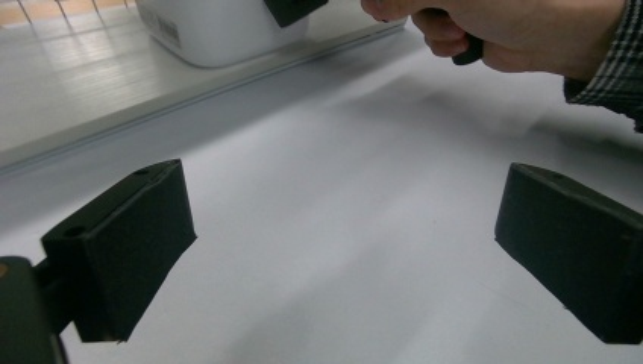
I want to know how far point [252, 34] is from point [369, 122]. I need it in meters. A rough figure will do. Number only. 0.11
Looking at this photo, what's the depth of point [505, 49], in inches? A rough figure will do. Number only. 9
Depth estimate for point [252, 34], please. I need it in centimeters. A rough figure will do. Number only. 25
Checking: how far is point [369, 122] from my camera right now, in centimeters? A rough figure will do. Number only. 25
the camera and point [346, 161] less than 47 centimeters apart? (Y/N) Y.
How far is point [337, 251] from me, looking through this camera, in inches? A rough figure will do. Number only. 7
